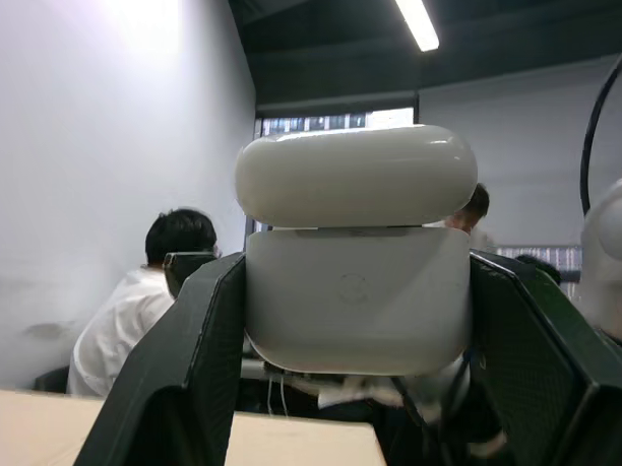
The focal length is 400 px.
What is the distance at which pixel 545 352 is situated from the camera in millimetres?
63

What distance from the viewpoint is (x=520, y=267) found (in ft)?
0.269

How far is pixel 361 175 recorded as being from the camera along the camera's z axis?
84 mm

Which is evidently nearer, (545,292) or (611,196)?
(545,292)

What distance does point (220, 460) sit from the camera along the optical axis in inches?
2.81

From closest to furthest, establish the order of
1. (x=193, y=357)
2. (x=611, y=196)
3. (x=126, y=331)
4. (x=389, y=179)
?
1. (x=193, y=357)
2. (x=389, y=179)
3. (x=611, y=196)
4. (x=126, y=331)

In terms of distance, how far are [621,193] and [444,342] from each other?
22.8 centimetres

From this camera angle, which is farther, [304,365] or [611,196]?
[611,196]

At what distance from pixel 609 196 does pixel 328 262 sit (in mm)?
246

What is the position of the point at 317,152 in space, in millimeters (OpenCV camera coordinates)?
(1, -17, 87)

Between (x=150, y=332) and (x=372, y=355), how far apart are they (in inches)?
1.81

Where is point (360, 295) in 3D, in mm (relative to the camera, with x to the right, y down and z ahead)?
(11, 14, 90)

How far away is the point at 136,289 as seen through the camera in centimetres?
101.5

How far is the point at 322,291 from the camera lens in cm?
9.1

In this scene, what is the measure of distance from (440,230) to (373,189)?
0.019 meters

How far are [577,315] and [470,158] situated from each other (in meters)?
0.036

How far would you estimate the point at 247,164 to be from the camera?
0.090 meters

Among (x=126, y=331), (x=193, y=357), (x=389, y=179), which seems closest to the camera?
(x=193, y=357)

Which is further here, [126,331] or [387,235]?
[126,331]

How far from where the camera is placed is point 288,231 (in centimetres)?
9.5

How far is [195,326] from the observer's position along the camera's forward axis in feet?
0.224

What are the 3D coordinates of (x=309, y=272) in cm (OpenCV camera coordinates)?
(0.0, 0.9, 9.2)
